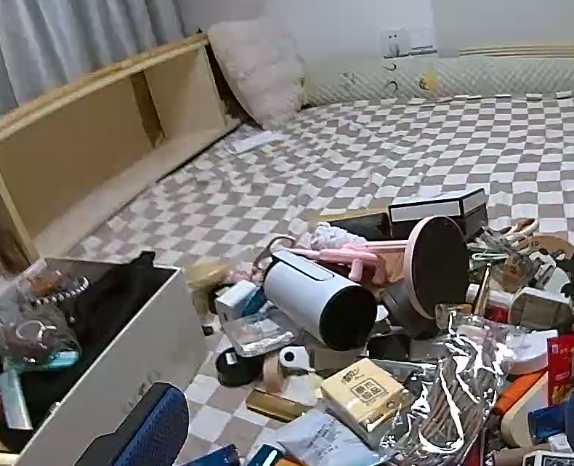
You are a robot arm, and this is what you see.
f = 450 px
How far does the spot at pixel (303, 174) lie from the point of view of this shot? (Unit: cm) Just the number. 89.3
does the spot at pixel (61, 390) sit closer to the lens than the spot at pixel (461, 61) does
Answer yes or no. yes
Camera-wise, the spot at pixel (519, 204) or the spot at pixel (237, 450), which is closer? spot at pixel (237, 450)
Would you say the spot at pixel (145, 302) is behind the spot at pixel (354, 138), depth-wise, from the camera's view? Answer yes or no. no
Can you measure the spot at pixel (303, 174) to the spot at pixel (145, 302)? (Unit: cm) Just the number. 52.5
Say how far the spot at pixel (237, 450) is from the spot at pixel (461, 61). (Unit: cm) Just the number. 114.9
